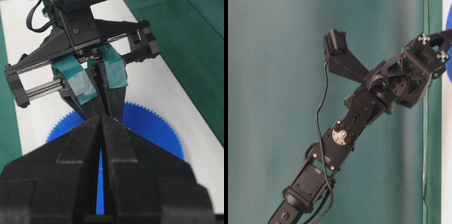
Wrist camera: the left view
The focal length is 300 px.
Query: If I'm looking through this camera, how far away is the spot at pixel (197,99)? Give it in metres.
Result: 0.352 m
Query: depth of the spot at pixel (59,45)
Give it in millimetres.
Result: 243 mm
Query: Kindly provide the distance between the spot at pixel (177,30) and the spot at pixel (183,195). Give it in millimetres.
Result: 391 mm
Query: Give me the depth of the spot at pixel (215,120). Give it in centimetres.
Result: 33.7 cm
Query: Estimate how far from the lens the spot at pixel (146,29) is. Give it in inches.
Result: 11.1 in
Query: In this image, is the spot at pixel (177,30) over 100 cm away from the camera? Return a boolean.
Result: false
